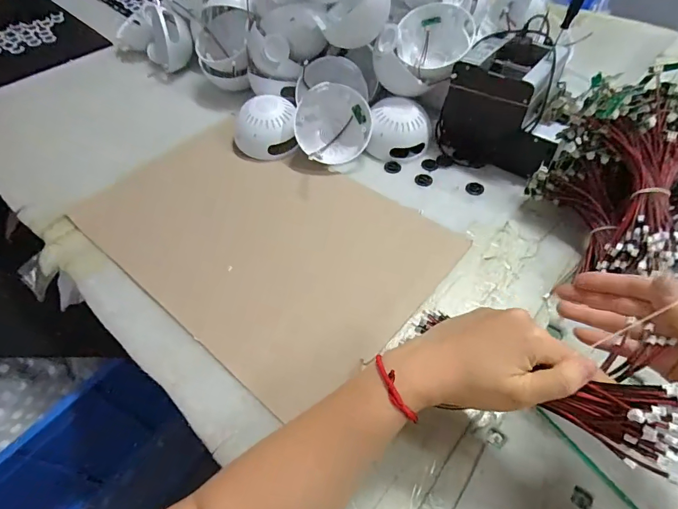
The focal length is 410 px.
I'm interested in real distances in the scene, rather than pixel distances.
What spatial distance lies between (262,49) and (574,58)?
0.560 m

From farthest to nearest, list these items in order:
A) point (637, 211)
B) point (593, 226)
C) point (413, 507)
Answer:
1. point (593, 226)
2. point (637, 211)
3. point (413, 507)

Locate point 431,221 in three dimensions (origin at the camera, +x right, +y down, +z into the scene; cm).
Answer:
(12.6, -4.4, 55.8)

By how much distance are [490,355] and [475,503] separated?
0.533ft

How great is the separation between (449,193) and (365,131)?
0.513 ft

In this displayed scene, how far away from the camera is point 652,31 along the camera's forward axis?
82.4cm

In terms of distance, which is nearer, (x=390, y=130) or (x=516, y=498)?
(x=516, y=498)

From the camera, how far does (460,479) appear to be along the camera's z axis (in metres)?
0.374

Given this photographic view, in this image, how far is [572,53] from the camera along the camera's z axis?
0.750m

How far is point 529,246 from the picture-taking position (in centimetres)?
53.0

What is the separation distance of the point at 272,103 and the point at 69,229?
0.336 meters

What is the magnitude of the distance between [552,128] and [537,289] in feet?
0.769

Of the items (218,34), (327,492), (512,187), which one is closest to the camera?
(327,492)

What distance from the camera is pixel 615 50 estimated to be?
2.726 ft

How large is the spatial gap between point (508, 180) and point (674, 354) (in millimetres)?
335

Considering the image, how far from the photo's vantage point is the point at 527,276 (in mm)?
502

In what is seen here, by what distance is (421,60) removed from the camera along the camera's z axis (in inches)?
25.31

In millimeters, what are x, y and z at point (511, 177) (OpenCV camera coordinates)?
(253, -113, 604)

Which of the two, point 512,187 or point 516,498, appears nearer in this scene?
point 516,498

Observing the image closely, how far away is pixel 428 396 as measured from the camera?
302 millimetres

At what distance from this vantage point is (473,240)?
532 mm

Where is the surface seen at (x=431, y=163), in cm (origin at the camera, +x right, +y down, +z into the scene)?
(14.3, -13.9, 63.2)
